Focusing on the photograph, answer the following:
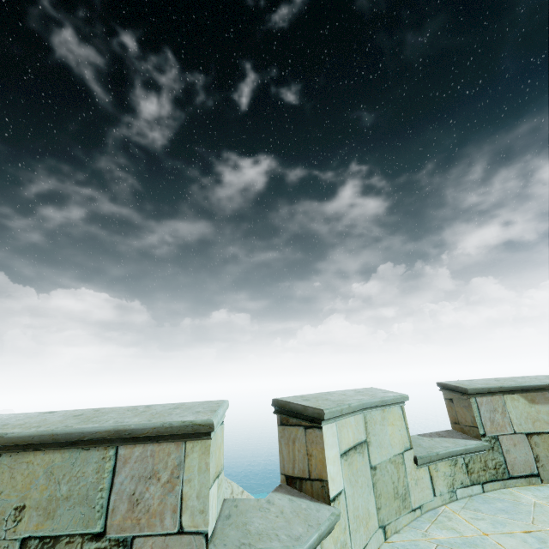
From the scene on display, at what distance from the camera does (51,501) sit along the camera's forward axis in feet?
6.79

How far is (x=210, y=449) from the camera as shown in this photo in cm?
218

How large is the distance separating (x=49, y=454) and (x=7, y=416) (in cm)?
99

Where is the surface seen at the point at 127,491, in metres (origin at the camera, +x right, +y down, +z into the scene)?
(-1.12, 1.65, 2.08)

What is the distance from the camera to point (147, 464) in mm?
2145

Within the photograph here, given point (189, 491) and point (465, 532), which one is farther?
point (465, 532)

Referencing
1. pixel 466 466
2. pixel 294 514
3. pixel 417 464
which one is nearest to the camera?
pixel 294 514

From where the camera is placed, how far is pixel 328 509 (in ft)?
7.97

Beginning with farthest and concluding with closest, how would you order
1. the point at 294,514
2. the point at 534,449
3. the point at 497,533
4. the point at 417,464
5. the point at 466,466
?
the point at 534,449
the point at 466,466
the point at 417,464
the point at 497,533
the point at 294,514

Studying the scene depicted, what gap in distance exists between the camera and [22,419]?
2.57 meters

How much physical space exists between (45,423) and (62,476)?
51 cm

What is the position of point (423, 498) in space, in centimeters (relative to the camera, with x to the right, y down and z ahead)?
(200, 301, 369)

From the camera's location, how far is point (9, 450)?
7.19 ft

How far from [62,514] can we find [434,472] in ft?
14.5

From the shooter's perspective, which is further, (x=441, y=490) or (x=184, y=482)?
(x=441, y=490)

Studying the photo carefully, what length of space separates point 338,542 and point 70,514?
219cm

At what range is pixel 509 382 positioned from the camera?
4.95 m

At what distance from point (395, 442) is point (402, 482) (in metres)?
0.45

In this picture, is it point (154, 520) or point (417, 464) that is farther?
point (417, 464)

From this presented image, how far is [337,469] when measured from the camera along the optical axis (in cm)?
271

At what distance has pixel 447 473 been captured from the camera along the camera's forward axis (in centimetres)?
401

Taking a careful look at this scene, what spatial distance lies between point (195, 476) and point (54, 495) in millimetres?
1067

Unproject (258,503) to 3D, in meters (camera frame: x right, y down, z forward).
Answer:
(-0.14, 2.01, 2.41)
